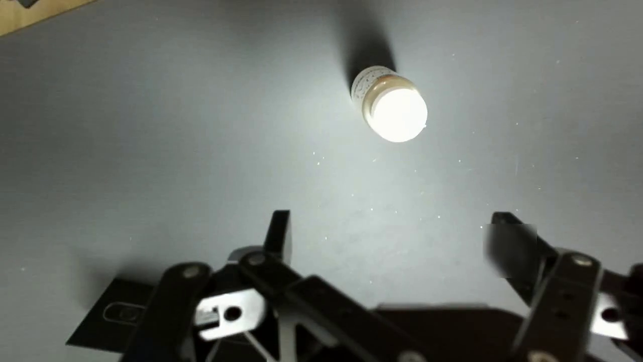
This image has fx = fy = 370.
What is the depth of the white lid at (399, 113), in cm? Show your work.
Actual span ≈ 4.2 cm
Edges: (378, 134), (419, 94)
Apparent span = sqrt((419 - 378)^2 + (134 - 94)^2) = 57 px
Depth = focal length * actual span / apparent span = 370 * 4.2 / 57 = 27.3 cm
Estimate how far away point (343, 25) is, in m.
0.35
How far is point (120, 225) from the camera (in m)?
0.43
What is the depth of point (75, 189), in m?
0.41
